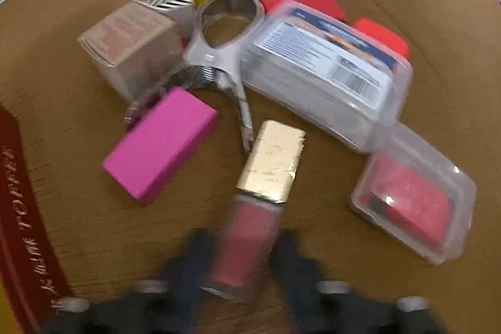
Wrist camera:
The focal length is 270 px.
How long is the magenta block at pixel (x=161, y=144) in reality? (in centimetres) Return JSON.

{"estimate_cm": 6.3}

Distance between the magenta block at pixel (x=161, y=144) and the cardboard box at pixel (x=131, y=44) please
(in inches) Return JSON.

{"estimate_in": 2.3}

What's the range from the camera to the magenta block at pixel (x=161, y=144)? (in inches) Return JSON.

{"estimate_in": 5.3}

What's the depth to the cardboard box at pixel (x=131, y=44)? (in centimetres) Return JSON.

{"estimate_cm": 12.4}

